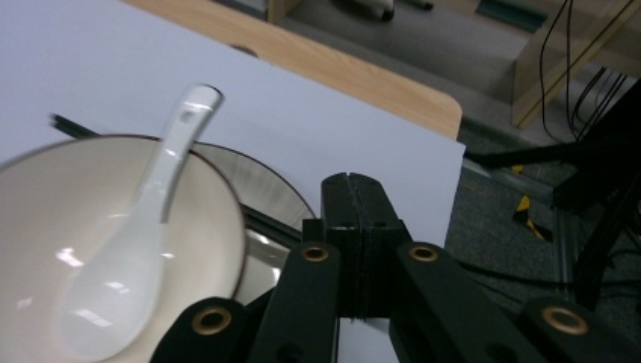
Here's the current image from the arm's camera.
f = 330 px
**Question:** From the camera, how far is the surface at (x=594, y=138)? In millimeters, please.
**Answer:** Roughly 1032mm.

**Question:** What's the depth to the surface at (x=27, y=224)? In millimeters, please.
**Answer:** Roughly 143mm.

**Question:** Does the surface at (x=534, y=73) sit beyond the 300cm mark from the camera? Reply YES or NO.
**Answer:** NO.

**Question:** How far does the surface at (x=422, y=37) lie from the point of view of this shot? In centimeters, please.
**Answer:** It's about 158.3cm away.

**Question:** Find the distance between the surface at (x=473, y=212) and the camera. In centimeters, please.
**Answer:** Looks like 105.3cm.

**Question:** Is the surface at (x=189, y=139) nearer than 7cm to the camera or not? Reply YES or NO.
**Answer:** NO.

